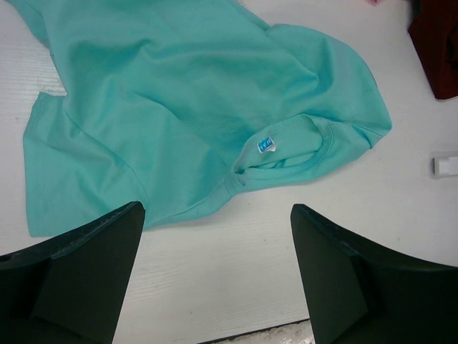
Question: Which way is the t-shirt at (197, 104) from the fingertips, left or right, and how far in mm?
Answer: The left/right displacement of the t-shirt relative to the tool tip is 30 mm left.

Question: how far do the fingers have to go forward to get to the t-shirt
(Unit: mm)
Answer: Depth-wise, along the approach, the t-shirt lies in front of the fingers by 201 mm.

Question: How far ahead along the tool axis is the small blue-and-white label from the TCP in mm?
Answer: Only counting the approach direction, the small blue-and-white label is forward of the fingertip plane by 162 mm.

